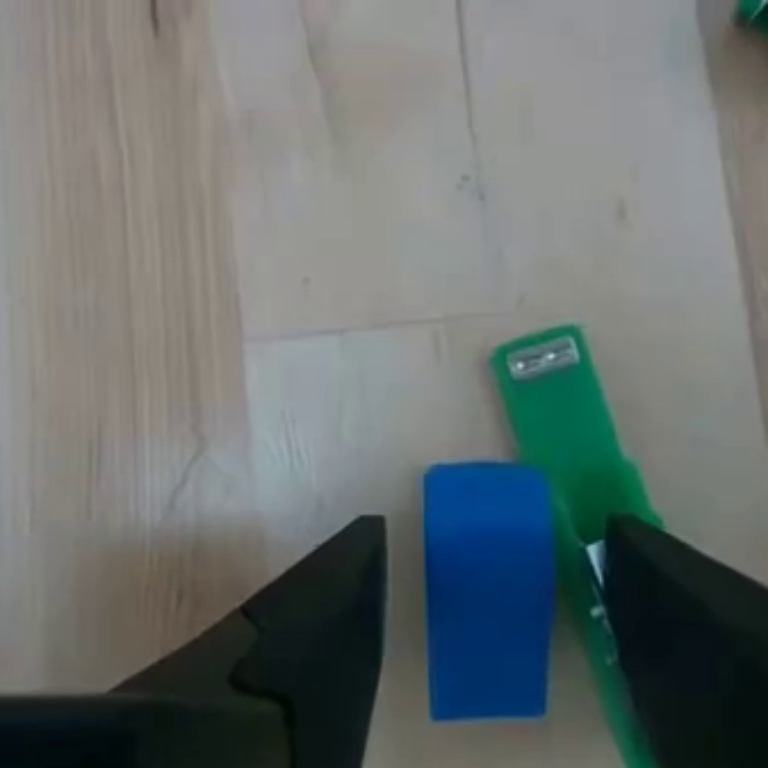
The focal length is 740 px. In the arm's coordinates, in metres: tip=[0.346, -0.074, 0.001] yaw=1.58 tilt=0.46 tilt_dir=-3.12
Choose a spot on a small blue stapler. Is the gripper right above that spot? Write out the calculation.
Small blue stapler: pixel (484, 586)
Spot straight below the gripper: (501, 546)
Error right in the picture ≈ -0.003 m
Error up in the picture ≈ -0.006 m
Picture right, in the arm's axes = (cos(yaw), sin(yaw)) = (cos(1.58), sin(1.58)) = (-0.009, 1.000)
Picture up, in the arm's axes = (-sin(yaw), cos(yaw)) = (-1.000, -0.009)
Move = error right * picture right + error up * picture up = -0.003 * (-0.009, 1.000) + (-0.006) * (-1.000, -0.009) = (0.006, -0.003) m
Goal = tip + move = (0.346, -0.074) + (0.006, -0.003) = (0.352, -0.077) m
Length of the move = sqrt(0.006^2 + (-0.003)^2) = 0.007 m
Lined up (within 0.02 m)? 0.007 < 0.02, so yes
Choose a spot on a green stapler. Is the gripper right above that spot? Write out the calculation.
Green stapler: pixel (573, 513)
Spot straight below the gripper: (501, 546)
Error right in the picture ≈ 0.013 m
Error up in the picture ≈ 0.004 m
Picture right, in the arm's axes = (cos(yaw), sin(yaw)) = (cos(1.58), sin(1.58)) = (-0.009, 1.000)
Picture up, in the arm's axes = (-sin(yaw), cos(yaw)) = (-1.000, -0.009)
Move = error right * picture right + error up * picture up = 0.013 * (-0.009, 1.000) + 0.004 * (-1.000, -0.009) = (-0.004, 0.013) m
Goal = tip + move = (0.346, -0.074) + (-0.004, 0.013) = (0.342, -0.061) m
Length of the move = sqrt((-0.004)^2 + 0.013^2) = 0.014 m
Lined up (within 0.02 m)? 0.014 < 0.02, so yes
